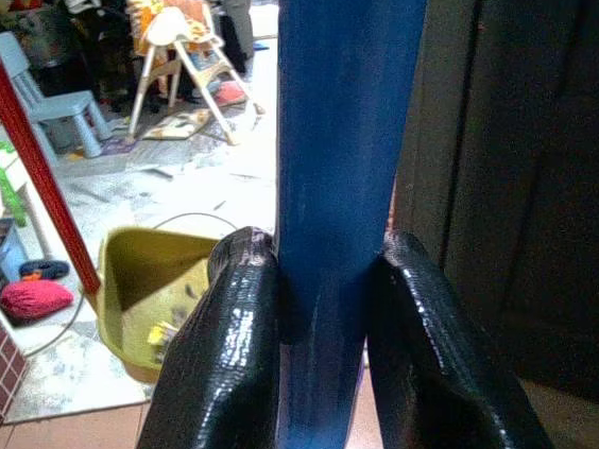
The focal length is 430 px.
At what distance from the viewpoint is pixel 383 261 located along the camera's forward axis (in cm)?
8.3

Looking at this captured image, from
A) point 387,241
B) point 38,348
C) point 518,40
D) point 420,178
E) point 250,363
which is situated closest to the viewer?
point 250,363

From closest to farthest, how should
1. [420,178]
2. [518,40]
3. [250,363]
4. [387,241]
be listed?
[250,363], [387,241], [518,40], [420,178]

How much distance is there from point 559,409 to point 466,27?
0.773m

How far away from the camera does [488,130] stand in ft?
2.412

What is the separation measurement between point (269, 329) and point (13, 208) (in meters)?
1.377

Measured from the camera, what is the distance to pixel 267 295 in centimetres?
7.3

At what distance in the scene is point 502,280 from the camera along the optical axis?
0.865m

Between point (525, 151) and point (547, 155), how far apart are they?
3.3 centimetres

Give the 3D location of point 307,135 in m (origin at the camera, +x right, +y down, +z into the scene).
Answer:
(0.001, -0.014, 0.069)

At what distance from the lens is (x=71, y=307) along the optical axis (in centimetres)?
128.0

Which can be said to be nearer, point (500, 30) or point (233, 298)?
point (233, 298)

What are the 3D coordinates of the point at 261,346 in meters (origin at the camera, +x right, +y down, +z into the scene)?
(-0.006, 0.018, 0.064)

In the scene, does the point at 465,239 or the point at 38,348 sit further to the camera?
the point at 38,348

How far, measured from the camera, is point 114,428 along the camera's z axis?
0.936 m

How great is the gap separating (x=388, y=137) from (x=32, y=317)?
145.3cm

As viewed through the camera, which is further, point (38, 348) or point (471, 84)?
point (38, 348)

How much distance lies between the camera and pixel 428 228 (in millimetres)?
879

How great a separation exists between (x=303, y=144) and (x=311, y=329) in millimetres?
39

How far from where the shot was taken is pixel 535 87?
673 millimetres

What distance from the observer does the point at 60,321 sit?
1234mm

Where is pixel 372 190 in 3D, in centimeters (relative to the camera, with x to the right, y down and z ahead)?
(1.2, -0.6, 7.4)

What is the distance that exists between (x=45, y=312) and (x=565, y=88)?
4.471ft
